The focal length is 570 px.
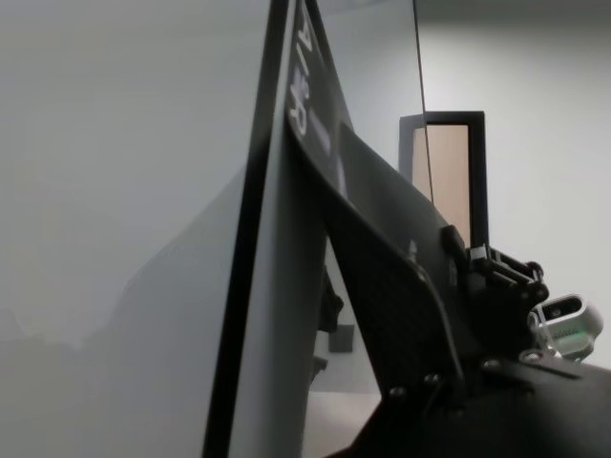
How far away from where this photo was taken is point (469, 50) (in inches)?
88.35

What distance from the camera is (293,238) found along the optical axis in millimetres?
216

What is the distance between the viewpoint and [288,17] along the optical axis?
0.211 metres

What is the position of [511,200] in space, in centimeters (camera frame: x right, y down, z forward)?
(68.5, -13.3, 199.3)

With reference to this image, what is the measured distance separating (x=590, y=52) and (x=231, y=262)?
2.355 metres

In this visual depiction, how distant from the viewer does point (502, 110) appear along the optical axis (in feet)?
6.966

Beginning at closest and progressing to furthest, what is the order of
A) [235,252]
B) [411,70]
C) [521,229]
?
[235,252] → [411,70] → [521,229]

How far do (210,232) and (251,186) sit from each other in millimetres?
30

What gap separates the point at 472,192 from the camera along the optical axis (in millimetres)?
1992

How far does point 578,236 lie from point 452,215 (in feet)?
1.324

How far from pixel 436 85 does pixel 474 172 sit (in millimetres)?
406

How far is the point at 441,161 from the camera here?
2041 mm

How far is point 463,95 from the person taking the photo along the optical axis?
2.169 meters

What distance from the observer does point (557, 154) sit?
6.635 ft

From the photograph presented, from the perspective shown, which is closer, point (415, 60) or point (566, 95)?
point (415, 60)

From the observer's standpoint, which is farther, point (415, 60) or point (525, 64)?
point (525, 64)

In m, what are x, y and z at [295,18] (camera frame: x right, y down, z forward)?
(-0.007, -0.084, 0.219)

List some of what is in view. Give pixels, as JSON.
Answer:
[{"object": "poster", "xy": [315, 143]}]
